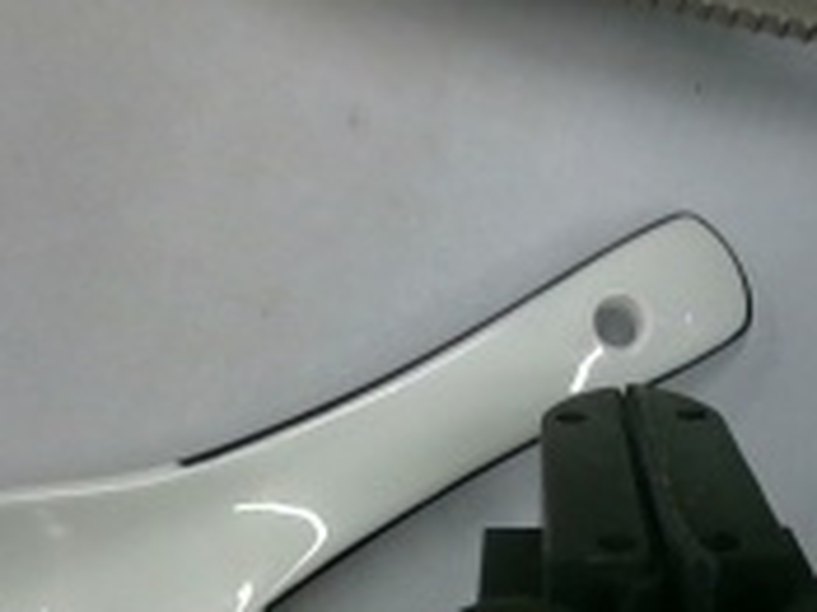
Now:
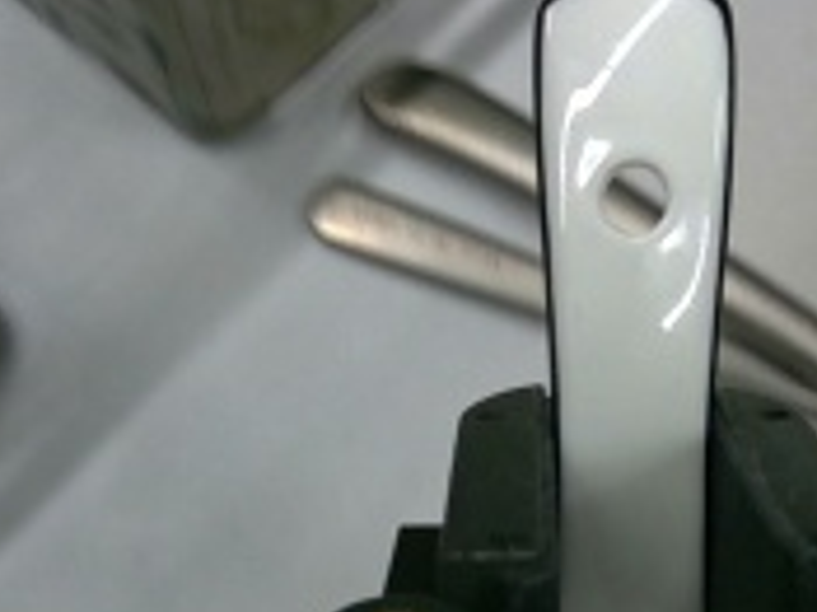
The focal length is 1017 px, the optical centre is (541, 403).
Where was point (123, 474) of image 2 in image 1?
out of view
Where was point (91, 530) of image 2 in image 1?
out of view
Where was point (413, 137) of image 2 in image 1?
out of view
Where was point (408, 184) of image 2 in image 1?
out of view
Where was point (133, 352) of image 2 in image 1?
out of view
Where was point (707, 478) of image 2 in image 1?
on the gripper
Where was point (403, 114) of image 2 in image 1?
out of view
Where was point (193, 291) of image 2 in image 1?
out of view
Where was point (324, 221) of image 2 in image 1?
out of view
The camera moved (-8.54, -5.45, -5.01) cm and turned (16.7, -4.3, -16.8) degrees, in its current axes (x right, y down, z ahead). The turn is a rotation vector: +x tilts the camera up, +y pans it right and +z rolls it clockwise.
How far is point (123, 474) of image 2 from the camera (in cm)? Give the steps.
Same point in image 1: out of view, so can't triangulate
Depth ≈ 17.5 cm
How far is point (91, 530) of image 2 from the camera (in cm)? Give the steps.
Same point in image 1: out of view, so can't triangulate
Depth ≈ 17.2 cm
